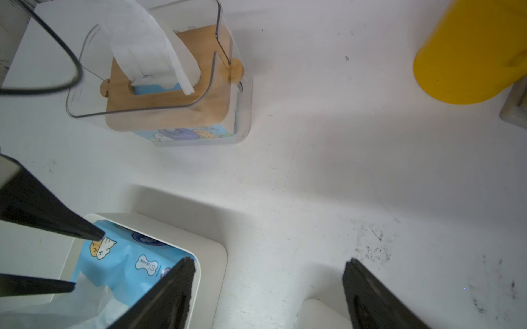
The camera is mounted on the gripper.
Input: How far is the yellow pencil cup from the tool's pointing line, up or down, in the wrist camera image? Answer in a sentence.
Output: Seen from the wrist camera, the yellow pencil cup sits off the gripper axis vertically, at 96 millimeters up.
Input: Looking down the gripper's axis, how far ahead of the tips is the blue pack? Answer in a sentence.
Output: The forward offset of the blue pack from the gripper's fingertips along the approach axis is 62 millimeters.
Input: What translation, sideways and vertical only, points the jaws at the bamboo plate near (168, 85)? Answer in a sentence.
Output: For a straight-on approach to the bamboo plate, shift the end effector 122 millimeters to the left and 66 millimeters up.
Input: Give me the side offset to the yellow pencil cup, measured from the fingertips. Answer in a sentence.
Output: To be in line with the yellow pencil cup, the fingertips should slide 183 millimeters to the right.
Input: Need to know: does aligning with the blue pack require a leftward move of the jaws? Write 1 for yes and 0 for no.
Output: 1
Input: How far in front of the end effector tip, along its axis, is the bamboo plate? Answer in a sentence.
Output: Along the tool axis, the bamboo plate sits beyond the tool tip by 183 millimeters.
